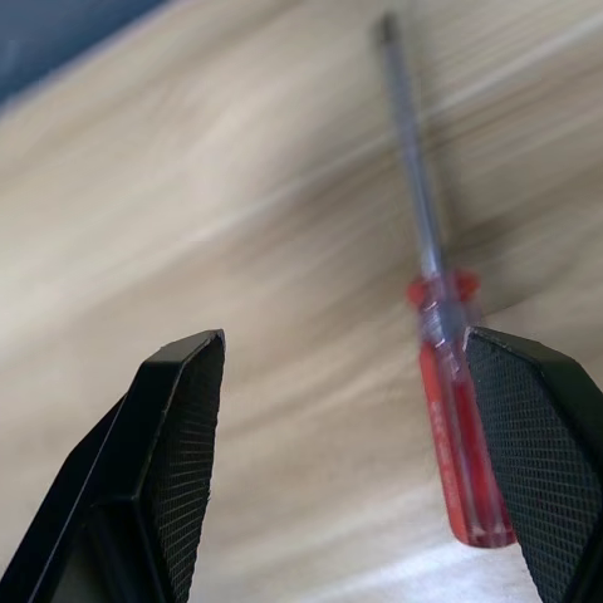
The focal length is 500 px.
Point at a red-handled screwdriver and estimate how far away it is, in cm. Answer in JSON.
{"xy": [444, 294], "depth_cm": 15.9}
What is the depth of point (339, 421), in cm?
17.5
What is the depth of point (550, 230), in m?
0.161
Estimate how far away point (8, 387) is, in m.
0.218
